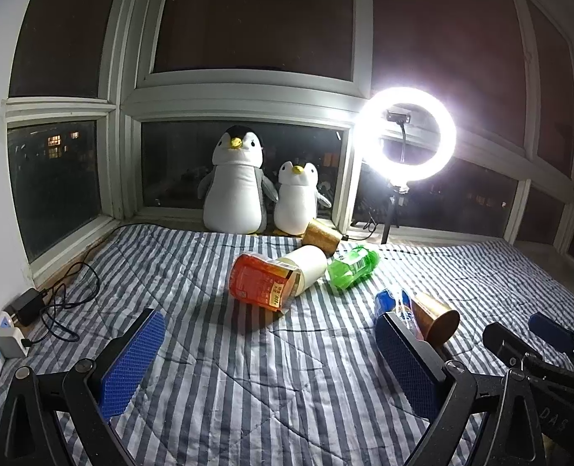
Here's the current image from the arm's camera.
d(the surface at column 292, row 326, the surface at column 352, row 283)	19.0 centimeters
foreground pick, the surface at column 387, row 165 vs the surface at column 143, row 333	the surface at column 143, row 333
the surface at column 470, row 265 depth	63.2 centimeters
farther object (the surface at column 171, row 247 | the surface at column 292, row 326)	the surface at column 171, row 247
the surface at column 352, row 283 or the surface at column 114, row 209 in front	the surface at column 352, row 283
